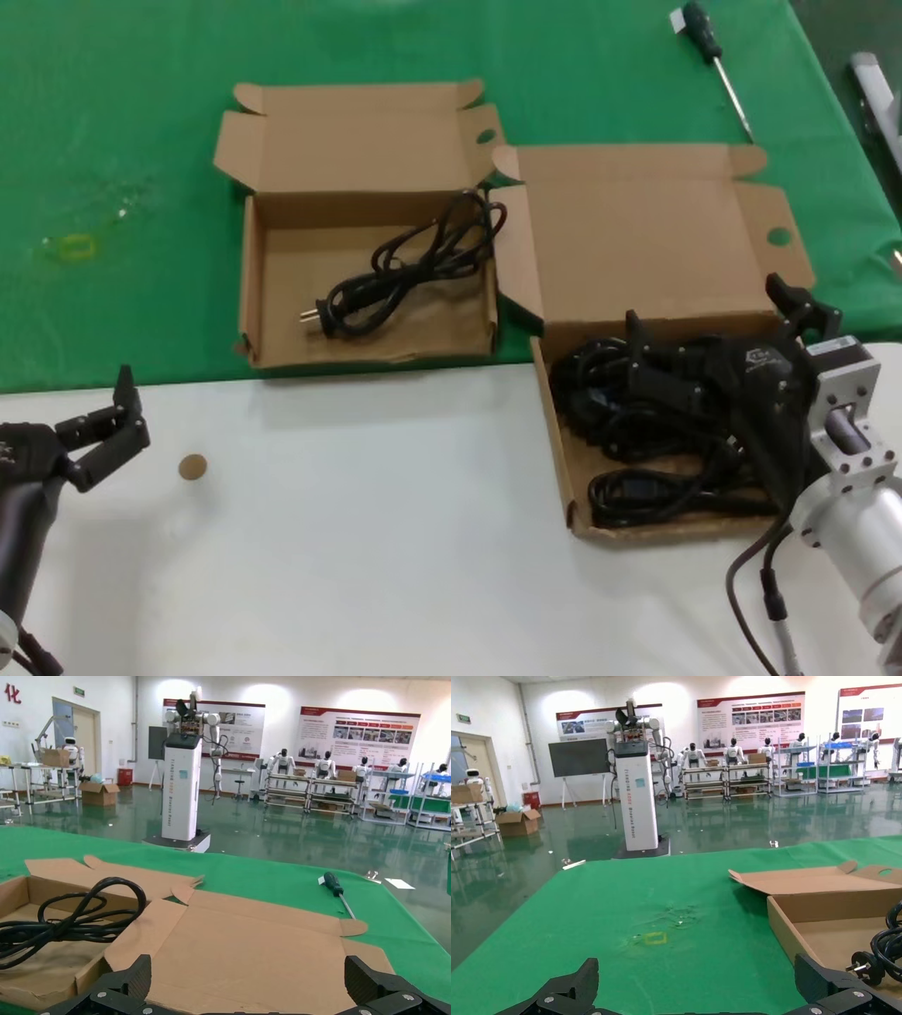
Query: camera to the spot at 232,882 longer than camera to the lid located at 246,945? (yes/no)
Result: yes
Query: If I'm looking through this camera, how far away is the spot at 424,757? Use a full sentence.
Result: The camera sees the spot at 424,757 at a depth of 6.03 m.
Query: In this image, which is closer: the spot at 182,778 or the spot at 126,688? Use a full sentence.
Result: The spot at 182,778 and the spot at 126,688 differ in depth, and the closer of them is the spot at 182,778.
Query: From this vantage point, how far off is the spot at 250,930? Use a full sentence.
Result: The estimated depth of the spot at 250,930 from the camera is 0.39 m.
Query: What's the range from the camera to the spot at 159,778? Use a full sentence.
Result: Seen from the camera, the spot at 159,778 lies at a depth of 6.87 m.
